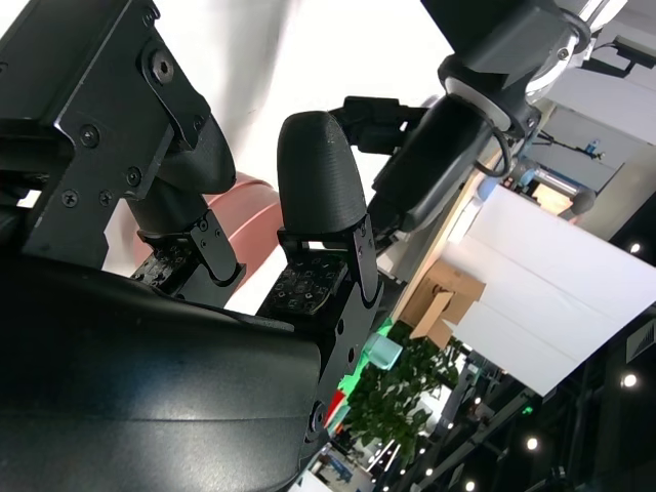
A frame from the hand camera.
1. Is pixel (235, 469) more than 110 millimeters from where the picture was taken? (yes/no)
No.
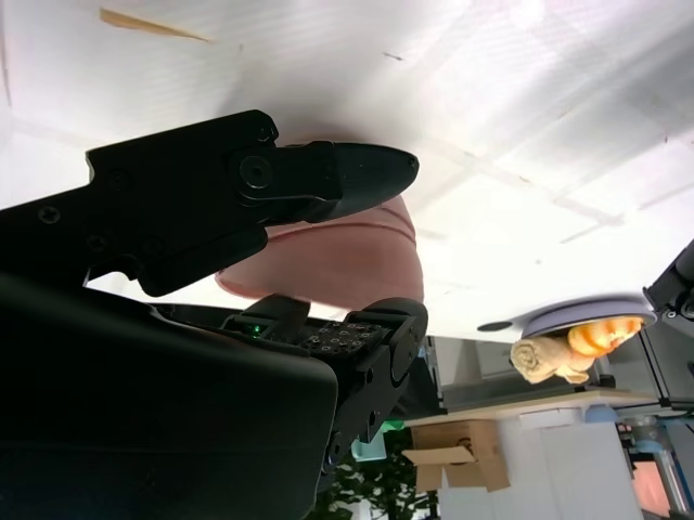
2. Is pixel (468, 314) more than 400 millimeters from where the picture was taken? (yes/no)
Yes.
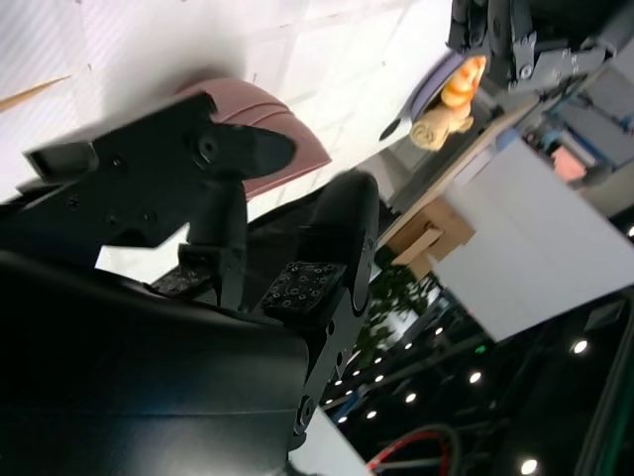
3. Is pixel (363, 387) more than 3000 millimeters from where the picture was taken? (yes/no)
Yes.
